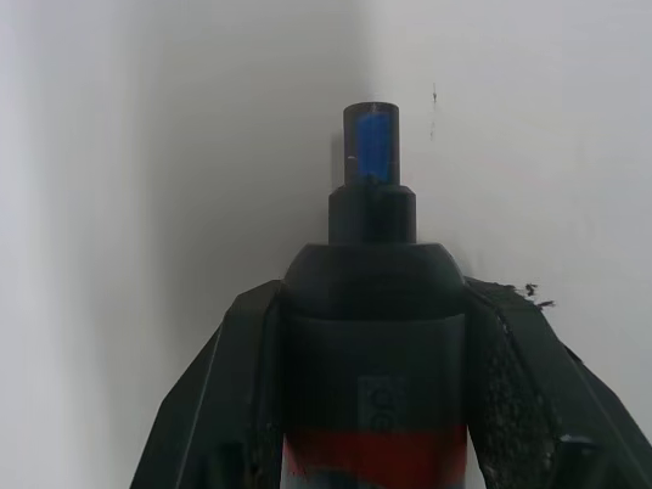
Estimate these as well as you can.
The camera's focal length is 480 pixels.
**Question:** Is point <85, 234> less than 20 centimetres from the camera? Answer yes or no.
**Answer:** Yes.

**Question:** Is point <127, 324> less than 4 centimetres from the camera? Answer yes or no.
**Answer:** No.

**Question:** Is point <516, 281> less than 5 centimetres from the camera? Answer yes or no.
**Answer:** No.

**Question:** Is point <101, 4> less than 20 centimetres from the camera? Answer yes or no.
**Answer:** Yes.

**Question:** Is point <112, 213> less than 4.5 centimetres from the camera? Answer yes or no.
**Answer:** No.

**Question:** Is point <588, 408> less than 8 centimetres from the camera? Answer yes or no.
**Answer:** Yes.

